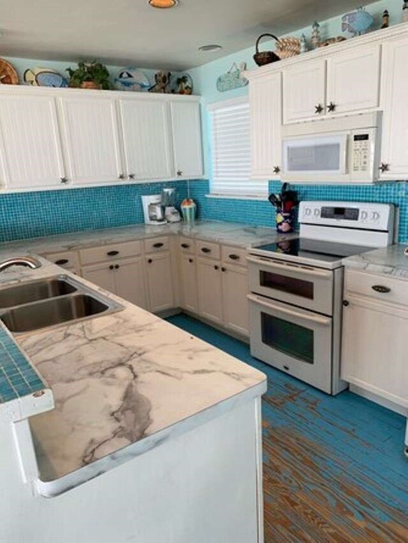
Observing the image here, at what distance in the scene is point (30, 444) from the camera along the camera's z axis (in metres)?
0.75

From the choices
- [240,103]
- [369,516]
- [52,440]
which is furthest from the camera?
[240,103]

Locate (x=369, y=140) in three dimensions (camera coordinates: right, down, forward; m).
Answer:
(0.97, -0.77, 2.45)

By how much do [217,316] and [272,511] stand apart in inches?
77.4

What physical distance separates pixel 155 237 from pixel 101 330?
94.0 inches

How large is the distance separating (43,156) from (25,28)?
0.97 metres

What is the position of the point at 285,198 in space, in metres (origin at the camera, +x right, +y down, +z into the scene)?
(0.66, -0.60, 3.39)

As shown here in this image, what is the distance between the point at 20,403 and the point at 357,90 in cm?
252

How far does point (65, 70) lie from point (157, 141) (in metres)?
0.99

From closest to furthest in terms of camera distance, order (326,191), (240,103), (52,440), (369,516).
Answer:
(52,440)
(369,516)
(326,191)
(240,103)

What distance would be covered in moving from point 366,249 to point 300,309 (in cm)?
58

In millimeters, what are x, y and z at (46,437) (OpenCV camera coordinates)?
(-350, 370, 924)

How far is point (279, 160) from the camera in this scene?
3098 mm

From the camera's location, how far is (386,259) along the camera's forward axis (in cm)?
241

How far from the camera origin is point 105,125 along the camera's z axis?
3.71 m

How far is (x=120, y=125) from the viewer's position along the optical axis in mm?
3803

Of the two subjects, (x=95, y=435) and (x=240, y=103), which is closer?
(x=95, y=435)

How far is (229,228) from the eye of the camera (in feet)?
12.7

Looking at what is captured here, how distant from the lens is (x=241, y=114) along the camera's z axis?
3.81 meters

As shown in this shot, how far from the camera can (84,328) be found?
158cm

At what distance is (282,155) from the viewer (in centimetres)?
303

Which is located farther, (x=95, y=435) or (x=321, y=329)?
(x=321, y=329)

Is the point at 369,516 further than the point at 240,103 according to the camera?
No
